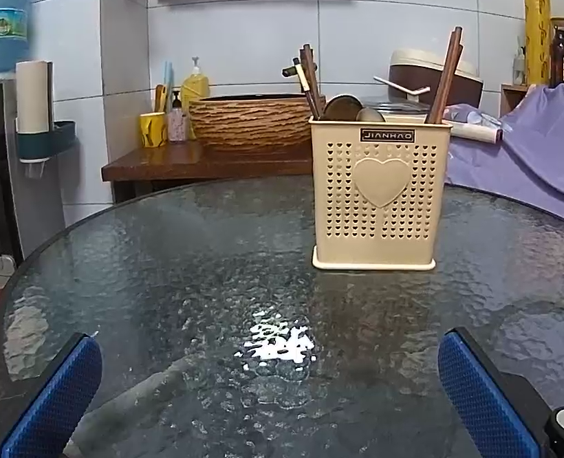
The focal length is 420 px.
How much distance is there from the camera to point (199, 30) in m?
1.317

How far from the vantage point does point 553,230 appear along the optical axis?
0.540 metres

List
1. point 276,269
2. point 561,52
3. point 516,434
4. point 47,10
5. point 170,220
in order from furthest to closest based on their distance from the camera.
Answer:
point 561,52 > point 47,10 > point 170,220 > point 276,269 > point 516,434

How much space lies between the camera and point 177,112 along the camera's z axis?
1271 mm

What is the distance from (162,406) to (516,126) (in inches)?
44.20

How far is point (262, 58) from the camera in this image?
1.353m

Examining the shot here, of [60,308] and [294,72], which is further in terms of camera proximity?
[294,72]

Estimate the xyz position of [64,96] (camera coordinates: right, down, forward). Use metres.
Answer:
(-0.591, -0.357, 1.002)

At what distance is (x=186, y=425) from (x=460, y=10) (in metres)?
1.550

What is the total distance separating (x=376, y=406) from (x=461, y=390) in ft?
0.594

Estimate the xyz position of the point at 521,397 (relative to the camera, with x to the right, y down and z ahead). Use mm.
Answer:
(51, 36, 75)

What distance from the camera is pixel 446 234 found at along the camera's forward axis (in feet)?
1.765

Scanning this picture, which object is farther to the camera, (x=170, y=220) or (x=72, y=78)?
(x=72, y=78)

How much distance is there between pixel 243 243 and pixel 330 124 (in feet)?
0.659

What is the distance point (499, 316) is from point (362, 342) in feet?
0.448

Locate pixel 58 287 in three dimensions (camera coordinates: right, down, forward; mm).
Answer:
(-241, 65, 411)

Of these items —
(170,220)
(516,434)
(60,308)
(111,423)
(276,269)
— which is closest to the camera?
(516,434)

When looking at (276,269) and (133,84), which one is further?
(133,84)

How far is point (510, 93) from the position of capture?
1332 mm

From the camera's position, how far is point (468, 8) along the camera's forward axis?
1277 mm

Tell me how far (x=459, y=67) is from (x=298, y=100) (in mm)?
561

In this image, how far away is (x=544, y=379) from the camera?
0.845 feet

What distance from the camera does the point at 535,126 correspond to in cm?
105.1
